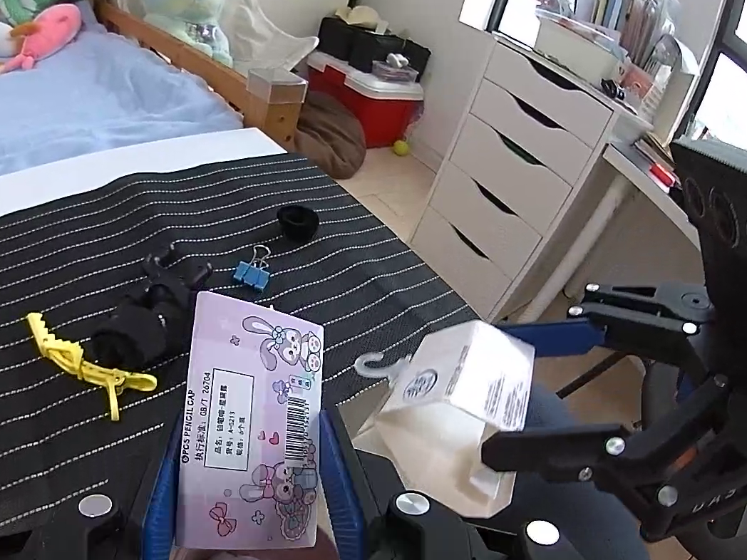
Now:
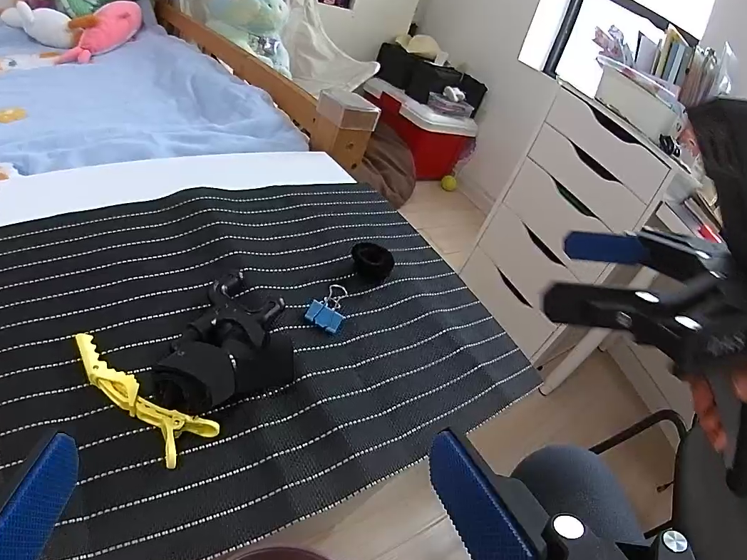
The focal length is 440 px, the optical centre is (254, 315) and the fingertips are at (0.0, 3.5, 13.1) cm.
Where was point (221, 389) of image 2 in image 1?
[151, 344]
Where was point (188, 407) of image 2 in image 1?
[126, 364]
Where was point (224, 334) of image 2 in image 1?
[156, 299]
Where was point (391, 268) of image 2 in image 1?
[317, 226]
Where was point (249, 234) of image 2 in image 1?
[182, 210]
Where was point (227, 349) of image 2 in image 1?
[157, 310]
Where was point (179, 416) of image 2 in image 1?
[120, 373]
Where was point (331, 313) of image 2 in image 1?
[259, 272]
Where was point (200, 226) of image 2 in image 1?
[136, 208]
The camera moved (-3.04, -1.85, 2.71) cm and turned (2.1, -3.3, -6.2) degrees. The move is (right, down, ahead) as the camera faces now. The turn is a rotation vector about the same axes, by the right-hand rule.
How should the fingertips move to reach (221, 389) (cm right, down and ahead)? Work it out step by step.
In image 1: (151, 344)
Lens distortion: small
With the camera's turn undone = (151, 344) rotated by (-2.1, 3.3, 6.2) degrees = (174, 350)
Disparity in x = 174 - 221 = -47 px
Pixels from centre = 174 - 254 = -80 px
Depth = (focal length * move right - pixels from centre * move ahead) / disparity = (440 * (-3.04) - (-80) * 2.71) / (-47) = (-1337.6 - (-216.8)) / (-47) = -1120.8 / (-47) = 23.8 cm
Right of the camera = (x - centre x) * depth / focal length = (221 - 254) * 23.8 / 440 = -1.8 cm
Down from the camera = (y - centre y) * depth / focal length = (389 - 315) * 23.8 / 440 = 4.0 cm
From the fingertips = (right, down, depth) - fingertips = (-1.8, 4.0, 23.8) - (0.0, 3.5, 13.1) = (-1.8, 0.5, 10.7) cm
Would closing now pinch that exact spot? no
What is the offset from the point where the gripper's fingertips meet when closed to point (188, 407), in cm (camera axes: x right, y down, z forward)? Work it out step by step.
In image 1: (126, 364)
Lens distortion: too large to triangulate
Estimated depth: about 23.3 cm
Right of the camera: about -3.6 cm
Down from the camera: about 5.0 cm
From the fingertips = (right, down, depth) - fingertips = (-3.6, 5.0, 23.3) - (0.0, 3.5, 13.1) = (-3.6, 1.5, 10.2) cm
Would closing now pinch that exact spot? no
